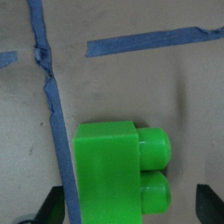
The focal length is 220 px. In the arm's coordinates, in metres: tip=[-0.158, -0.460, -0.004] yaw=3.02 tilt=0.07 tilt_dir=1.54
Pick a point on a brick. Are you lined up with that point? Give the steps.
Brick: pixel (107, 173)
Going straight down, the gripper lands at: (129, 191)
Offset right in the image ≈ -0.016 m
Offset up in the image ≈ 0.028 m
Image right, in the arm's axes = (cos(yaw), sin(yaw)) = (cos(3.02), sin(3.02)) = (-0.993, 0.121)
Image up, in the arm's axes = (-sin(yaw), cos(yaw)) = (-0.121, -0.993)
Move = offset right · image right + offset up · image up = -0.016 · (-0.993, 0.121) + 0.028 · (-0.121, -0.993) = (0.012, -0.030) m
Goal = tip + move = (-0.158, -0.460) + (0.012, -0.030) = (-0.146, -0.490) m
Length of the move = √(0.012² + (-0.030)²) = 0.032 m
Lined up (within 0.02 m)? 0.032 ≥ 0.02, so no
